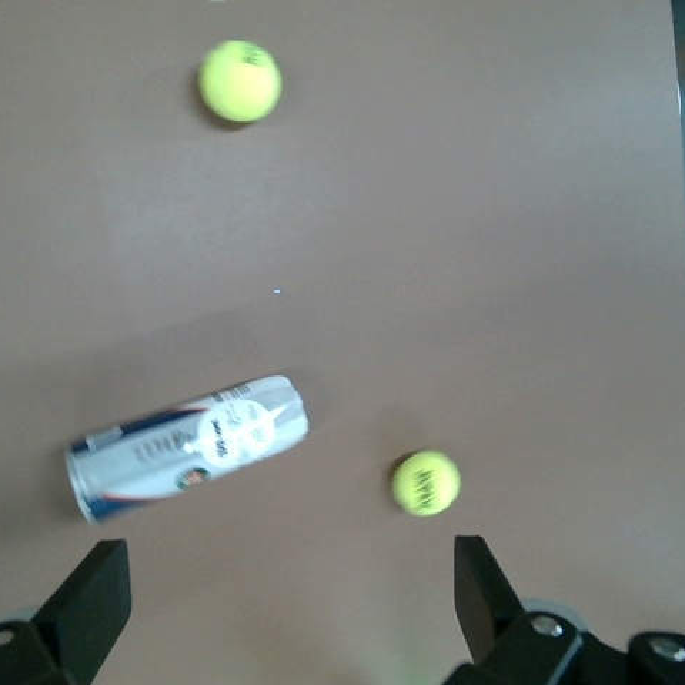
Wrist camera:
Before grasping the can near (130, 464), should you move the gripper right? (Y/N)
N.

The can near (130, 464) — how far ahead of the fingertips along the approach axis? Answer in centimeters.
Something like 30.3 cm.

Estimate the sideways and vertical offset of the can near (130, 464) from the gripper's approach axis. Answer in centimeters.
Shift 15.6 cm left and 7.8 cm down.

